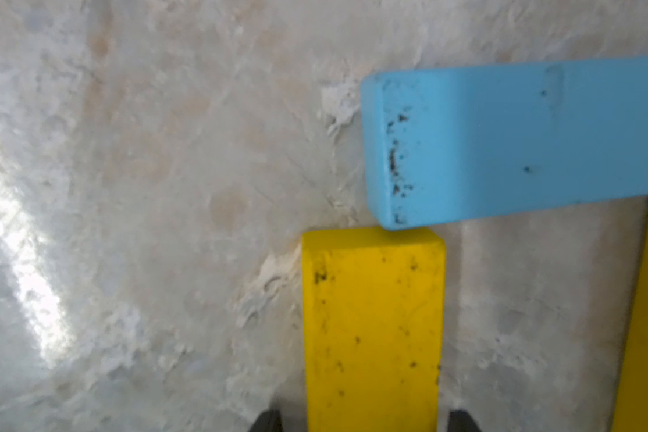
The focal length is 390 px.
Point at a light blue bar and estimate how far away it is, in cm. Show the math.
Location: (522, 137)
Edge pixels: (554, 63), (563, 204)
Span in the image = sqrt((563 - 554)^2 + (204 - 63)^2) = 141 px
Physical span: about 2.8 cm
Depth = focal length * physical span / span in the image = 390 * 2.8 / 141 = 7.7 cm
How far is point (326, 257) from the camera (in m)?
0.076
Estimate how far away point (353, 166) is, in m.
0.089
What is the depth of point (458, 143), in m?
0.078
